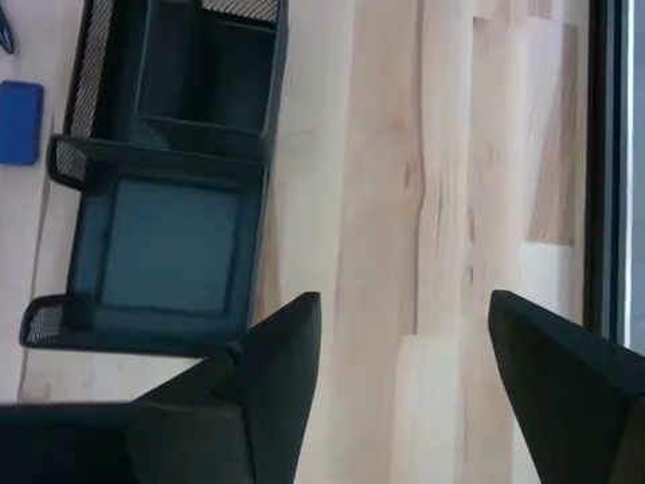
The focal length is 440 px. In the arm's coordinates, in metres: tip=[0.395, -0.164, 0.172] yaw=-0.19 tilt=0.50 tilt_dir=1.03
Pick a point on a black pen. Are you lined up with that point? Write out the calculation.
Black pen: pixel (2, 38)
Spot straight below the gripper: (338, 302)
Error right in the image ≈ -0.196 m
Error up in the image ≈ 0.151 m
Image right, in the arm's axes = (cos(yaw), sin(yaw)) = (cos(-0.19), sin(-0.19)) = (0.982, -0.189)
Image up, in the arm's axes = (-sin(yaw), cos(yaw)) = (0.189, 0.982)
Move = error right × image right + error up × image up = -0.196 × (0.982, -0.189) + 0.151 × (0.189, 0.982) = (-0.164, 0.185) m
Goal = tip + move = (0.395, -0.164) + (-0.164, 0.185) = (0.231, 0.021) m
Length of the move = √((-0.164)² + 0.185²) = 0.247 m
Lined up (within 0.02 m)? 0.247 ≥ 0.02, so no
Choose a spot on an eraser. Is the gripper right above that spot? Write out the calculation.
Eraser: pixel (19, 94)
Spot straight below the gripper: (338, 302)
Error right in the image ≈ -0.186 m
Error up in the image ≈ 0.119 m
Image right, in the arm's axes = (cos(yaw), sin(yaw)) = (cos(-0.19), sin(-0.19)) = (0.982, -0.189)
Image up, in the arm's axes = (-sin(yaw), cos(yaw)) = (0.189, 0.982)
Move = error right × image right + error up × image up = -0.186 × (0.982, -0.189) + 0.119 × (0.189, 0.982) = (-0.160, 0.152) m
Goal = tip + move = (0.395, -0.164) + (-0.160, 0.152) = (0.235, -0.012) m
Length of the move = √((-0.160)² + 0.152²) = 0.221 m
Lined up (within 0.02 m)? 0.221 ≥ 0.02, so no
